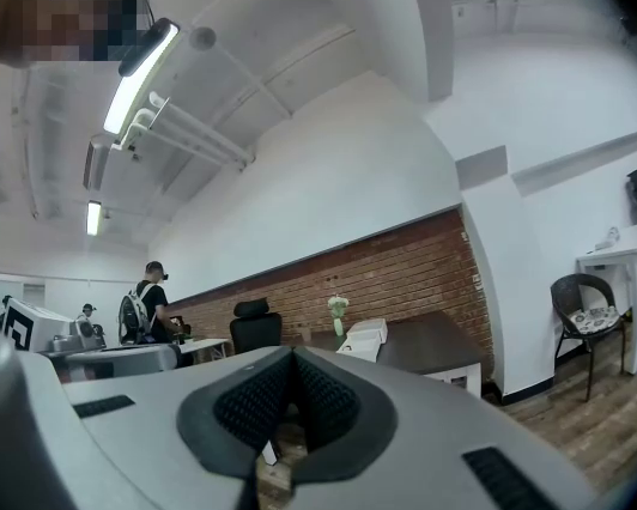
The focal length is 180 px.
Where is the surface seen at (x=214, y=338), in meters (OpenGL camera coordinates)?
(-1.485, -1.221, -2.236)

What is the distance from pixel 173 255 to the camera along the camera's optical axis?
2847 mm

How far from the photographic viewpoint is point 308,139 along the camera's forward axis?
66.97 inches

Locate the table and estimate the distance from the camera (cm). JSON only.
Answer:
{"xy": [437, 342], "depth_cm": 71.3}

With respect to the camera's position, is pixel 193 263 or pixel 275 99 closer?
pixel 275 99

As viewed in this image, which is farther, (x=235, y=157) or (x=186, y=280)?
(x=186, y=280)

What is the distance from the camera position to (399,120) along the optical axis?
130.8 centimetres

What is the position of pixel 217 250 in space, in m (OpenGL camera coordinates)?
(-1.327, 0.060, -2.164)

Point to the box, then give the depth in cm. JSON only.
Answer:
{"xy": [361, 340], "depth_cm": 96.7}

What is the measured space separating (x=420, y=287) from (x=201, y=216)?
9.683ft

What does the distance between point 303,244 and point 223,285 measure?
1228mm

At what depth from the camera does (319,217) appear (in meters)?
1.554

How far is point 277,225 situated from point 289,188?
392 millimetres

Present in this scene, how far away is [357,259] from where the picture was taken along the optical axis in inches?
59.75

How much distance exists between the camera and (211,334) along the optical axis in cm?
227.9

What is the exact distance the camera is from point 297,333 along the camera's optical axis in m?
1.678

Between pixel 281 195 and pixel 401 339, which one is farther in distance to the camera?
pixel 281 195

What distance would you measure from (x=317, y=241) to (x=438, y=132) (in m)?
1.209

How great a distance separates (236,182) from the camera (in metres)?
2.141
